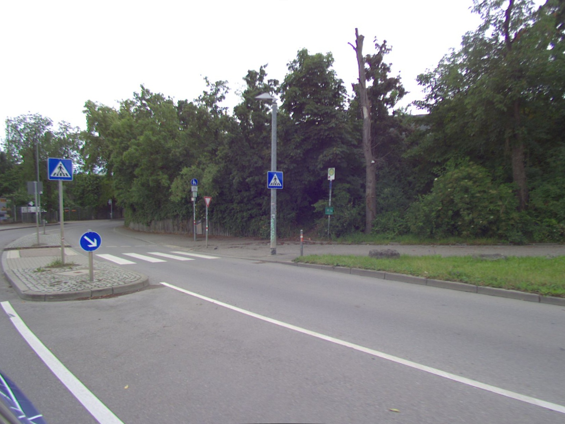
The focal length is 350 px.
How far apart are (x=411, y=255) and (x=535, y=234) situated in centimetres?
634

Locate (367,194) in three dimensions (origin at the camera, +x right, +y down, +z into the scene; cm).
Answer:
(434, -85, 1794)

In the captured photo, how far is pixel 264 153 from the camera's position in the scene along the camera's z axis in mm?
17852

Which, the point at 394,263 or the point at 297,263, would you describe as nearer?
the point at 394,263

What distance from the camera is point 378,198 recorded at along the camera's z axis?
681 inches

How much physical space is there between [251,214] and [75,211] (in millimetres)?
51747

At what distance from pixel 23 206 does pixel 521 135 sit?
6736 cm

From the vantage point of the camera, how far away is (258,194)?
68.9ft

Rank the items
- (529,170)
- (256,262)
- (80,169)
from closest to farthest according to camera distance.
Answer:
(256,262)
(529,170)
(80,169)

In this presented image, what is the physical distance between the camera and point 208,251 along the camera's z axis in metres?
16.5

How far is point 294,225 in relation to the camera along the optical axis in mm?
20007

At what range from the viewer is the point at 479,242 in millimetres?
13668

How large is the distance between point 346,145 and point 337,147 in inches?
117

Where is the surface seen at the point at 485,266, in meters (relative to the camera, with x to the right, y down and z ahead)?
(4.81, 1.26, 8.29)

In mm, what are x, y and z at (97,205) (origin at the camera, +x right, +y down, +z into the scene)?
(-34032, -1127, 65238)

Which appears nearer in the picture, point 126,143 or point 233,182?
point 233,182

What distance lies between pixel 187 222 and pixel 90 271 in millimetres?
15256

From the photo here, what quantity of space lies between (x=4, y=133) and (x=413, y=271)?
53719 millimetres

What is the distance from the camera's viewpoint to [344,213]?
16119 millimetres

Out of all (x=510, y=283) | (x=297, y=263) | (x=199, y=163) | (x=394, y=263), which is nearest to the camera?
(x=510, y=283)

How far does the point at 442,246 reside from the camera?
45.1 ft

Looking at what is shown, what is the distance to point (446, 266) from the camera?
28.5ft

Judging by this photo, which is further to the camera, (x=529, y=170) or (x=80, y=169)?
(x=80, y=169)
